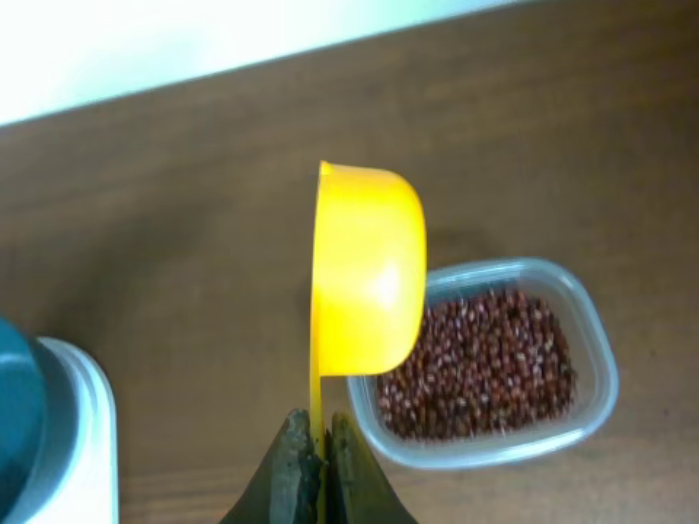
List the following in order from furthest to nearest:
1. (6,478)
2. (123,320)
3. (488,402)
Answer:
(123,320) → (6,478) → (488,402)

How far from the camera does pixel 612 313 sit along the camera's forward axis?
37.3 centimetres

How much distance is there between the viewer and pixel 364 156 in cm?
44.3

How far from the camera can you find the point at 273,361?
38.5cm

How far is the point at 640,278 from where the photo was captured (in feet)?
1.249

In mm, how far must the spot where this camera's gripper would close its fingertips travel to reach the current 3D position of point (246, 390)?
303

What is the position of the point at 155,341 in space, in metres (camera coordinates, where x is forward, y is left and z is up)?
(0.400, 0.168, -0.069)

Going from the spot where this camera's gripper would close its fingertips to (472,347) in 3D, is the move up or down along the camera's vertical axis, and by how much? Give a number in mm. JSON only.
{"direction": "down", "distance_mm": 24}

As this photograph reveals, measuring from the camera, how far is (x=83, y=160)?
0.474 meters

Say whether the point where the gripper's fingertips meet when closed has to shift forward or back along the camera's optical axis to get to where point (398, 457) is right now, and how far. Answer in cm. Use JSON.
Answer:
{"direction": "forward", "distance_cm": 19.3}

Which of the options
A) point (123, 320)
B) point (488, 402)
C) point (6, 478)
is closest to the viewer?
point (488, 402)

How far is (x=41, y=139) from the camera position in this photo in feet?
1.606

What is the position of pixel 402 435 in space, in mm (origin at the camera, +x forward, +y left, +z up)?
(318, -35, -117)

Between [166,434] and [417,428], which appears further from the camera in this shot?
[166,434]

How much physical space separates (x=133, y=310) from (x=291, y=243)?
154 mm

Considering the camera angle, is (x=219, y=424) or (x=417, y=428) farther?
(x=219, y=424)

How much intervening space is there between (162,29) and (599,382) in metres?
0.460

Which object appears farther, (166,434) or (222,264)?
(222,264)

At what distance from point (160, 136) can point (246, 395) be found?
27.9cm

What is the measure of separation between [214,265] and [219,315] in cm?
4.6

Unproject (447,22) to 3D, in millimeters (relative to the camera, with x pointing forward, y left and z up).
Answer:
(489, -101, 247)

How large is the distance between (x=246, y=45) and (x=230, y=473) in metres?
0.399

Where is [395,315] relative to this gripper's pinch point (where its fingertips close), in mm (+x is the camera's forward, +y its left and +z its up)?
(9, -15, 23)

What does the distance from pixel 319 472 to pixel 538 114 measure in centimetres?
44.0

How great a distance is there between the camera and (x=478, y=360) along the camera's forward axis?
32.3 centimetres

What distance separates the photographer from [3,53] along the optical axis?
419 mm

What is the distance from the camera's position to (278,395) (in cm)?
37.5
